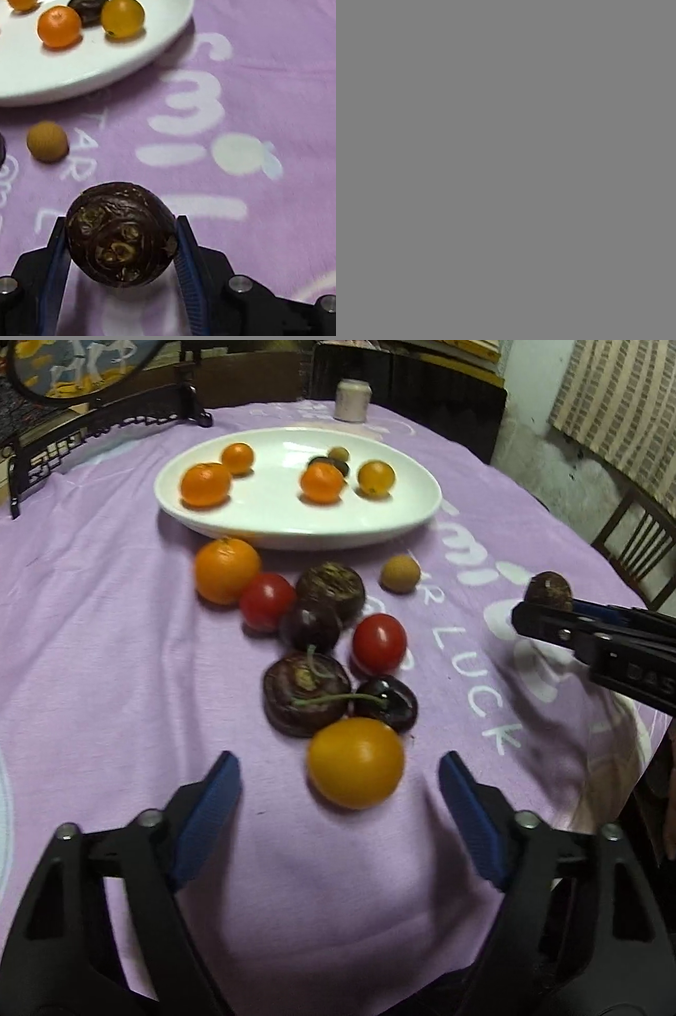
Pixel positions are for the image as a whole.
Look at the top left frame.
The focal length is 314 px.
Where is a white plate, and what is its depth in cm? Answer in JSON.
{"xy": [6, 78], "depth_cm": 24.3}
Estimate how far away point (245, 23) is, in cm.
25.9
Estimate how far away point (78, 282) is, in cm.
14.3
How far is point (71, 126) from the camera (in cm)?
21.0
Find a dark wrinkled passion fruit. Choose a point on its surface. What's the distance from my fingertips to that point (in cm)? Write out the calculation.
Where the fingertips would meet: pixel (127, 233), depth ≈ 12.9 cm
Dark wrinkled passion fruit: pixel (119, 240), depth ≈ 9.6 cm
Forward = object depth - fingertip depth = 9.6 - 12.9 = -3.3 cm
Right of the fingertips ≈ -0.3 cm
Down from the fingertips ≈ -0.7 cm
Straight-line distance = sqrt(forward^2 + right^2 + down^2) = sqrt((-3.3)^2 + (-0.3)^2 + (-0.7)^2) = 3.4 cm
